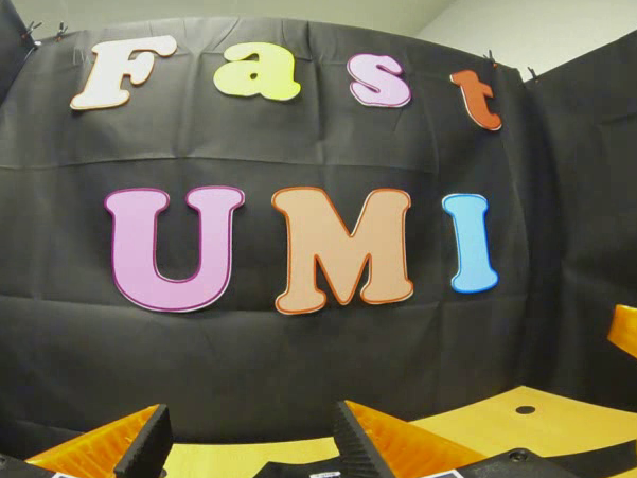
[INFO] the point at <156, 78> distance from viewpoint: 0.70 m
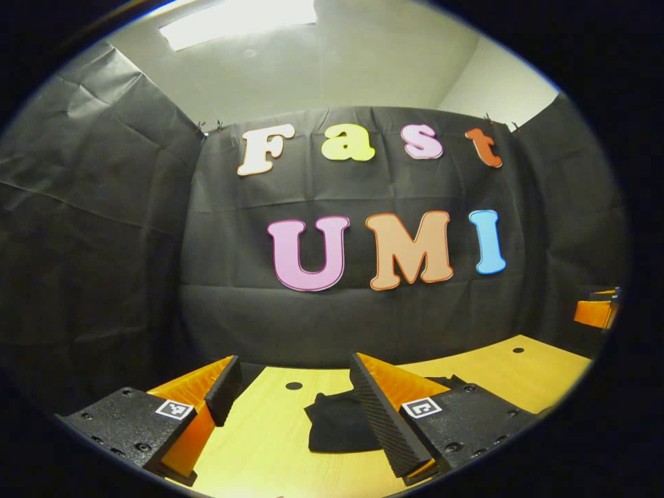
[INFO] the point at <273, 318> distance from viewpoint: 0.74 m
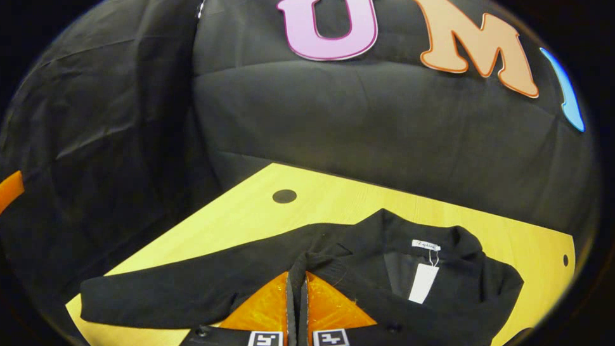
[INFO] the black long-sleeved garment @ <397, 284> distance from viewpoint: 0.22 m
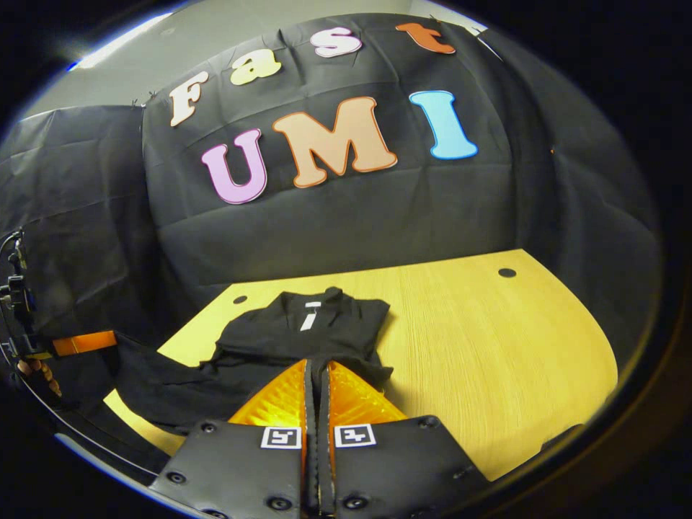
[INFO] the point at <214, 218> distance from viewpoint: 0.85 m
